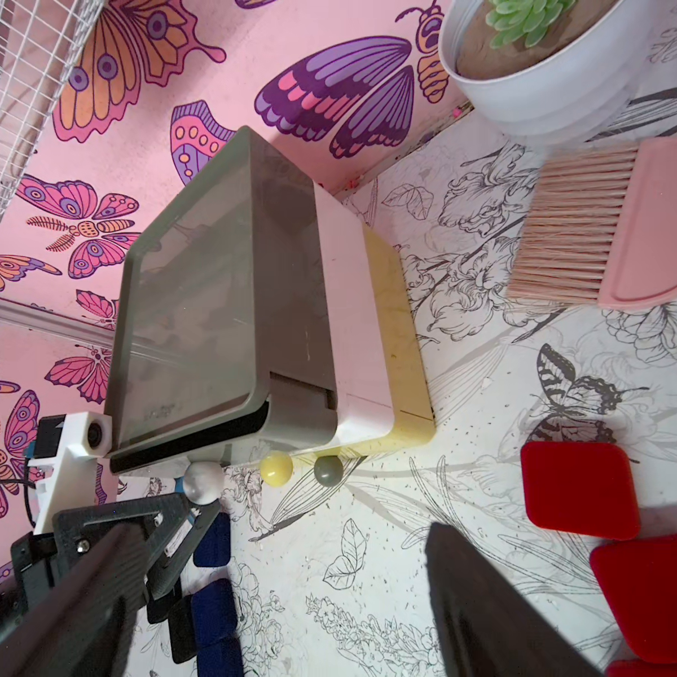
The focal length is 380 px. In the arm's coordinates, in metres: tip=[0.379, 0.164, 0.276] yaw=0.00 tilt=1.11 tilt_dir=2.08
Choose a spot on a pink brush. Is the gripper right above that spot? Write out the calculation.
Pink brush: at (632, 217)
Spot straight below the gripper: (554, 533)
Gap right in the image ≈ 0.100 m
Gap up in the image ≈ 0.192 m
Image right, in the arm's axes = (cos(yaw), sin(yaw)) = (cos(0.00), sin(0.00)) = (1.000, 0.000)
Image up, in the arm's axes = (-sin(yaw), cos(yaw)) = (0.000, 1.000)
Move = gap right * image right + gap up * image up = 0.100 * (1.000, 0.000) + 0.192 * (0.000, 1.000) = (0.100, 0.192) m
Goal = tip + move = (0.379, 0.164) + (0.100, 0.192) = (0.479, 0.356) m
Length of the move = sqrt(0.100^2 + 0.192^2) = 0.216 m
Lined up (within 0.02 m)? 0.216 >= 0.02, so no
